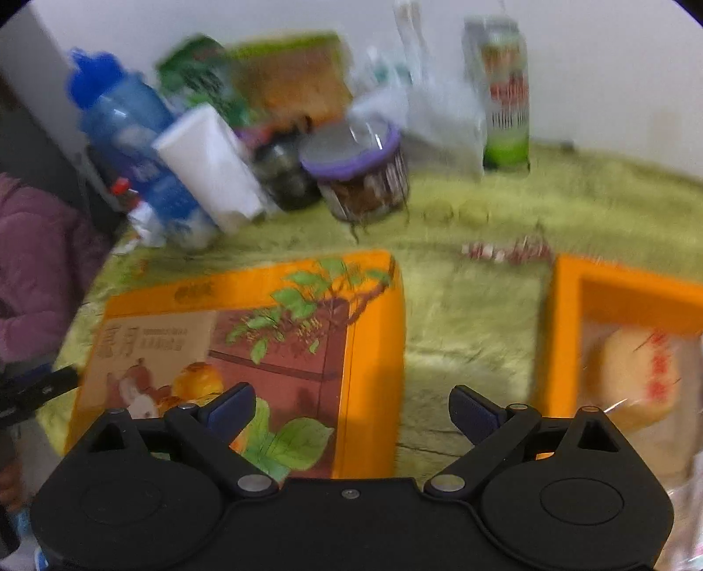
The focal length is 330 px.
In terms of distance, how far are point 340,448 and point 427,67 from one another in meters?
0.33

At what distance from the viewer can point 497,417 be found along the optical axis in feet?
0.30

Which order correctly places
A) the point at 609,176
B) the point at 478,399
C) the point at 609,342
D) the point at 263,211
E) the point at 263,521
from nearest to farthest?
the point at 263,521
the point at 478,399
the point at 609,342
the point at 609,176
the point at 263,211

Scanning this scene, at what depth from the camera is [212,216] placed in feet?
1.24

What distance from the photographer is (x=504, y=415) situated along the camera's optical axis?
0.296ft

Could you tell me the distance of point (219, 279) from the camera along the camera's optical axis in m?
0.30

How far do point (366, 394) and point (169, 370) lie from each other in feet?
0.61

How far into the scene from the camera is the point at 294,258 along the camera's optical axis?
336 mm

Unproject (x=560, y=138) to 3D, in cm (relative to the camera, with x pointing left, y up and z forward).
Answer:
(-25.6, 20.8, 30.4)

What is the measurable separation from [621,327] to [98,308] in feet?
2.22

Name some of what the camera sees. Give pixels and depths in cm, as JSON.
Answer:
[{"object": "orange box lid", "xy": [246, 351], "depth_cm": 24.9}]

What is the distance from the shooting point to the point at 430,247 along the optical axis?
290 millimetres

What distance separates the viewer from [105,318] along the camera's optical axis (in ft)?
1.13

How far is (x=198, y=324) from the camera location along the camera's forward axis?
0.918 ft

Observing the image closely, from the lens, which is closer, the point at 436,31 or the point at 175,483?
the point at 175,483

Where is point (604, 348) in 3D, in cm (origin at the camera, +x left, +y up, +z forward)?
(-16.8, -2.7, 17.1)

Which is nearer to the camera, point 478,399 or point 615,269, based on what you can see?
point 478,399

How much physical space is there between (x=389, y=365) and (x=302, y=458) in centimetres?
8.3
